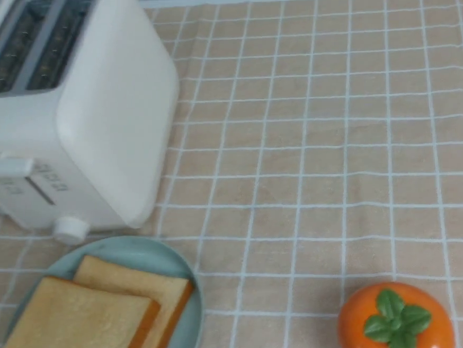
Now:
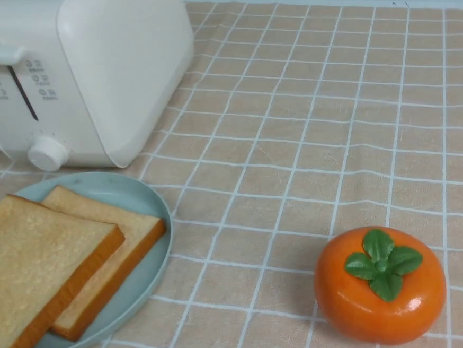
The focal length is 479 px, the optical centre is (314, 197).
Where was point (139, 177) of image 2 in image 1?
[157, 232]
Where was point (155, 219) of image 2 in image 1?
[183, 281]
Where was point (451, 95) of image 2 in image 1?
[437, 103]
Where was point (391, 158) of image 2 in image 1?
[388, 185]
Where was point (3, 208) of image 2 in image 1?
[46, 291]
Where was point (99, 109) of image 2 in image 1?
[113, 190]
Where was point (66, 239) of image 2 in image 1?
[109, 320]
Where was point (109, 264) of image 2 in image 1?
[152, 335]
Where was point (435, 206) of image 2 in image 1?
[435, 233]
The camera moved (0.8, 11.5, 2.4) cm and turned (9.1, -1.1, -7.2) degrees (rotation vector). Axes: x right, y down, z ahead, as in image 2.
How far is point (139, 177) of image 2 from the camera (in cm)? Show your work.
In image 1: (157, 232)
Lens distortion: small
Corrected for the turn = (157, 232) rotated by (-9.1, 1.1, 7.2) degrees = (156, 289)
Parallax in y = 289 - 177 = 112 px
Pixels from centre = 289 - 197 = 92 px
Depth = (focal length * move down - pixels from centre * move ahead) / parallax = (479 * 11.5 - 92 * 2.4) / 112 = (5508.5 - 220.8) / 112 = 5287.7 / 112 = 47.2 cm
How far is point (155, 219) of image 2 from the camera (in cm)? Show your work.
In image 1: (183, 281)
Lens distortion: small
Corrected for the turn = (183, 281) rotated by (-9.1, 1.1, 7.2) degrees = (173, 344)
Parallax in y = 344 - 219 = 125 px
Pixels from centre = 344 - 197 = 147 px
Depth = (focal length * move down - pixels from centre * move ahead) / parallax = (479 * 11.5 - 147 * 2.4) / 125 = (5508.5 - 352.8) / 125 = 5155.7 / 125 = 41.2 cm
